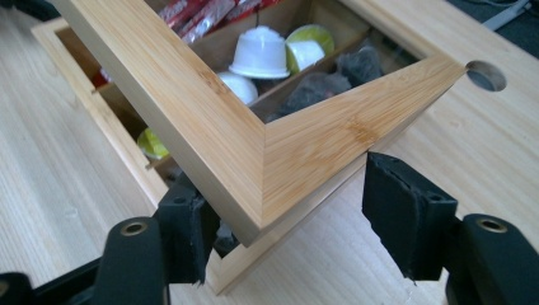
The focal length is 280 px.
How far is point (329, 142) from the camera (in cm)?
9.6
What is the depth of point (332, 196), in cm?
23.5
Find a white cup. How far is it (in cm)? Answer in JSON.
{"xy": [258, 62], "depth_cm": 21.6}
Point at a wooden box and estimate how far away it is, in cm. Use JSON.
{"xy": [265, 169], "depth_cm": 8.1}
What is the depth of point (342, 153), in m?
0.10
